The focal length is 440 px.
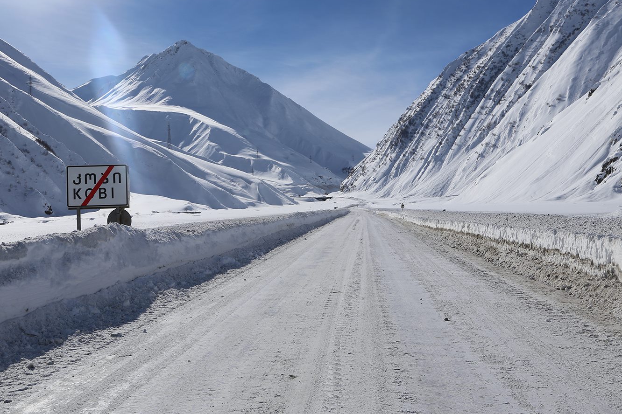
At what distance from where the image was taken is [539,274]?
9.30 meters

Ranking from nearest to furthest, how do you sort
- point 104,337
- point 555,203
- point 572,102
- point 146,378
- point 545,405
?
1. point 545,405
2. point 146,378
3. point 104,337
4. point 555,203
5. point 572,102

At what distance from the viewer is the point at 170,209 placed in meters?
51.0

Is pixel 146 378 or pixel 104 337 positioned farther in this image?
pixel 104 337

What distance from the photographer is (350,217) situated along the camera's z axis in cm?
4557

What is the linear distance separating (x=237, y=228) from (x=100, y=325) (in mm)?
9862

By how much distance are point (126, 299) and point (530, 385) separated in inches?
238

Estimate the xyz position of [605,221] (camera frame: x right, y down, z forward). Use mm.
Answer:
(11148, 559, 16256)

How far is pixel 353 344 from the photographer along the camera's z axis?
5.03 meters

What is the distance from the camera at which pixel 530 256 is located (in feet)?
35.2

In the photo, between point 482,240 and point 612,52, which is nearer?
point 482,240

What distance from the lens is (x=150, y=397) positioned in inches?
147

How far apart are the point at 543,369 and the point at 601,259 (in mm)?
4524

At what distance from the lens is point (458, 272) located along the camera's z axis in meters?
10.2

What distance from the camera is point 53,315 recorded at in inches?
232

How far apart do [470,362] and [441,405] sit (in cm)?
110

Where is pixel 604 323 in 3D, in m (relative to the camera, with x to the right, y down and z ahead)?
(3.95, 1.57, 5.77)

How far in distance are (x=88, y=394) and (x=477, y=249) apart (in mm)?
12795

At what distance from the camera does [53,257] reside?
20.9 ft

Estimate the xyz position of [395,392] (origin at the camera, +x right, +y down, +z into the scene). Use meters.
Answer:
(0.73, 1.60, 3.72)

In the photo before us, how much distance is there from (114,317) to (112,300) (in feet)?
2.38

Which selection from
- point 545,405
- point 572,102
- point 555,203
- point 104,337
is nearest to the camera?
point 545,405

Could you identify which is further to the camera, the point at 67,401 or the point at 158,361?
the point at 158,361
